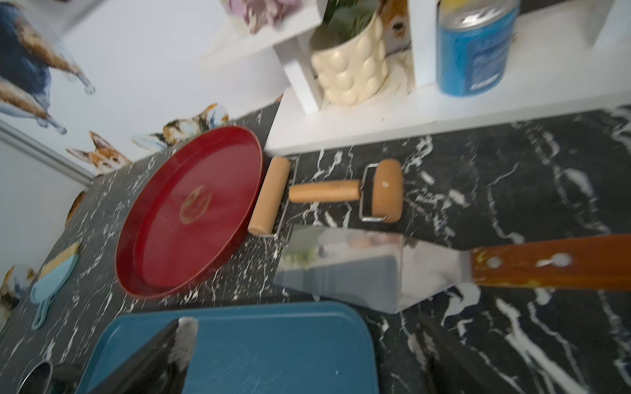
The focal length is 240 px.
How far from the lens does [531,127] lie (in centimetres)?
25.0

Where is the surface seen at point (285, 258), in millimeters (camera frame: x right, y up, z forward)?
(-37, -69, 287)

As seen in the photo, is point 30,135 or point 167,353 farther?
point 30,135

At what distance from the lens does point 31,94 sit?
509 millimetres

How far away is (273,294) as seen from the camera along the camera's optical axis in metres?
0.269

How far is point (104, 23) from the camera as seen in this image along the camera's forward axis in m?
0.404

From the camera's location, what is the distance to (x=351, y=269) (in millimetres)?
249

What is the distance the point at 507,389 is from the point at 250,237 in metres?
0.298

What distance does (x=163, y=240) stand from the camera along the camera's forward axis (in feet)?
1.316

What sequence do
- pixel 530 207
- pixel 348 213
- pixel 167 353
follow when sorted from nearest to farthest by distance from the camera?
pixel 167 353 → pixel 530 207 → pixel 348 213

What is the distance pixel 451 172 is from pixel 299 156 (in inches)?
8.08

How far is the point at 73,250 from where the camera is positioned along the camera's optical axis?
51.3 cm

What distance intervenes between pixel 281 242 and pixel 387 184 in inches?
5.71

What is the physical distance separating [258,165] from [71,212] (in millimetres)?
721

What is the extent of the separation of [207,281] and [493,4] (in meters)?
0.414

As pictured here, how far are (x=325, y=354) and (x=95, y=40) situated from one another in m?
0.629

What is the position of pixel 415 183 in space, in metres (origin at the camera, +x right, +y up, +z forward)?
(0.110, 0.014, 0.270)

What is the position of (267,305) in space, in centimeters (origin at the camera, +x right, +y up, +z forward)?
(-5.3, -11.1, 25.9)

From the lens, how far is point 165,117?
557 mm

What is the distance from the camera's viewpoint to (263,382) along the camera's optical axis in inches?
8.75

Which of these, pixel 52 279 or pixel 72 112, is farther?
pixel 72 112

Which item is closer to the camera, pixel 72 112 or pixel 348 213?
pixel 348 213

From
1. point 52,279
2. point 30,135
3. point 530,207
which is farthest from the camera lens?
point 30,135
